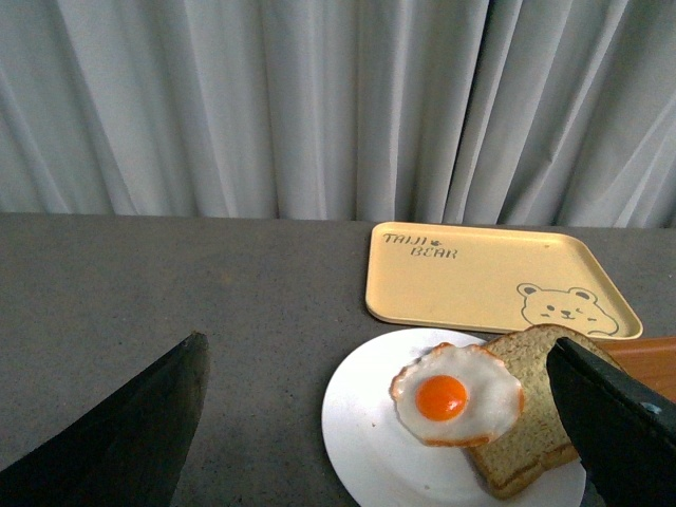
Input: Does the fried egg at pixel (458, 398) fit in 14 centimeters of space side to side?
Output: Yes
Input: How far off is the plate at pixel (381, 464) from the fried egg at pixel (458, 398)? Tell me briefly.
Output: 8.2 centimeters
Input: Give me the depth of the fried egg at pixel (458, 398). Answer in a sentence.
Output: I'd estimate 35.0 centimeters.
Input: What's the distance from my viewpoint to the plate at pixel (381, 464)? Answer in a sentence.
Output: It's about 33.0 centimeters away.
